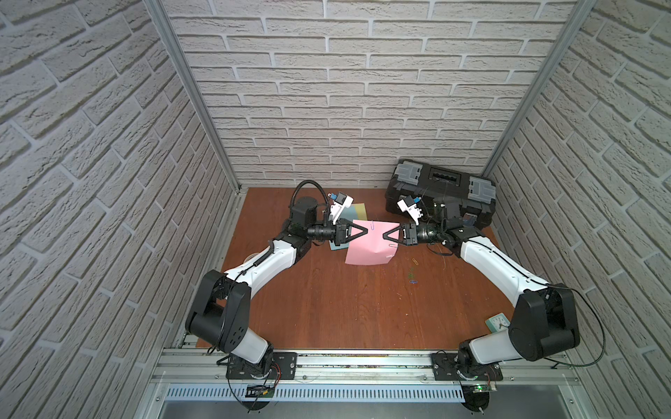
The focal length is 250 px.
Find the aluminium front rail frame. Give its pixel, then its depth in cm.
(406, 367), 76.8 cm
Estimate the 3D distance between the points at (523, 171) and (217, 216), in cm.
125.3
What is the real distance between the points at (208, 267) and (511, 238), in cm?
122.7
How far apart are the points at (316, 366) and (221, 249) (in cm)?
59.0
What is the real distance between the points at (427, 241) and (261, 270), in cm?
45.3
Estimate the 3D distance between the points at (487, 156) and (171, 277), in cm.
132.0
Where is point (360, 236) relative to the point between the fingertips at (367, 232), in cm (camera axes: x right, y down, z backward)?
-2.1, 1.3, 0.0
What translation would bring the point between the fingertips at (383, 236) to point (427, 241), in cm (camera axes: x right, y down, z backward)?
11.6, 1.0, 5.4
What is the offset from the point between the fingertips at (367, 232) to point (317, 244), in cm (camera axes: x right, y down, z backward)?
-14.8, 3.7, 0.2
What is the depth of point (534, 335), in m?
0.429
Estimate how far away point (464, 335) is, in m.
0.819
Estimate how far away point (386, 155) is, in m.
1.136
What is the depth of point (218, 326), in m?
0.449
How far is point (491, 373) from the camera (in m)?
0.726
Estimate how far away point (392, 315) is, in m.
0.860
